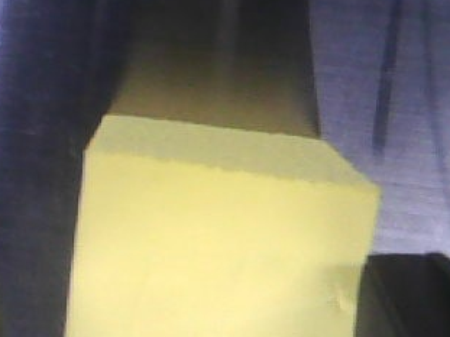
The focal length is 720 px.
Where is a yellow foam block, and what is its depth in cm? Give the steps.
Pixel: (225, 239)
Opposite edges: (71, 289), (351, 322)
Size in the image = sqrt((351 - 71)**2 + (322 - 289)**2) = 282 px
True size ~ 4.7 cm
Distance = focal length * true size / size in the image = 720 * 4.7 / 282 = 12.0 cm
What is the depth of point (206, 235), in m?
0.12
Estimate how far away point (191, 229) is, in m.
0.12
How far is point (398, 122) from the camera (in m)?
0.17
